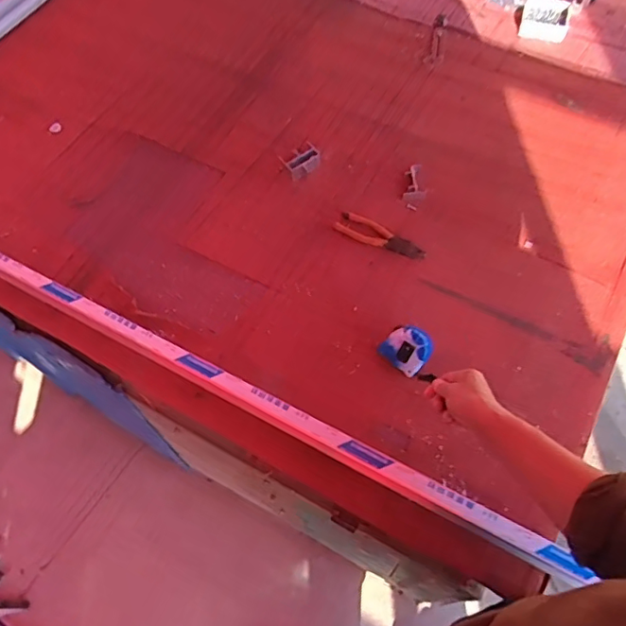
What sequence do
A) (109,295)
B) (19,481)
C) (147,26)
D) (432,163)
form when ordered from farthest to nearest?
(19,481) → (147,26) → (432,163) → (109,295)

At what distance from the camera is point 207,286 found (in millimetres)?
953

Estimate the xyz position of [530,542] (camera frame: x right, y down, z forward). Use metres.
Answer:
(0.267, 0.282, 0.662)

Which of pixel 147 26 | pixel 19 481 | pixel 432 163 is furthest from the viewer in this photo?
pixel 19 481

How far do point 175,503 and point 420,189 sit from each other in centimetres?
107.8

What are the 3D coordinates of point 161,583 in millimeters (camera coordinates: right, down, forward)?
(-400, 714, 1419)

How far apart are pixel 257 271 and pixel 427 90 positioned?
22.07 inches

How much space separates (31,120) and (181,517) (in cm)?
106.6

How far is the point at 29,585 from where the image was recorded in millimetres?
1418

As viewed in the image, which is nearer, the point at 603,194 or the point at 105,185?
the point at 603,194

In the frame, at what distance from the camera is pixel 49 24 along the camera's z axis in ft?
3.931

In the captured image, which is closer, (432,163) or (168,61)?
(432,163)

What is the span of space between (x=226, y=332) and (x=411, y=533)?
0.426m

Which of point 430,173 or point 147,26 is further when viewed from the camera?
point 147,26

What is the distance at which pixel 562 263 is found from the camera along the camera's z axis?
91.4cm

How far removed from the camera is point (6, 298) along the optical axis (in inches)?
38.37

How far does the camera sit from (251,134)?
1.118 meters

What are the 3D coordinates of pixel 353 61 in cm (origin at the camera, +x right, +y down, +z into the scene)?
(8.8, -54.8, 117.5)

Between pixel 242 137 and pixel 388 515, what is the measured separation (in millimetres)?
781

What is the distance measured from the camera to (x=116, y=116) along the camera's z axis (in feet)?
3.790

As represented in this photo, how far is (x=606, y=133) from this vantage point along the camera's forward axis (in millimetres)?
995

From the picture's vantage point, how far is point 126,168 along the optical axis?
1.070 meters

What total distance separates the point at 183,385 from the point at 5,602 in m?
1.005
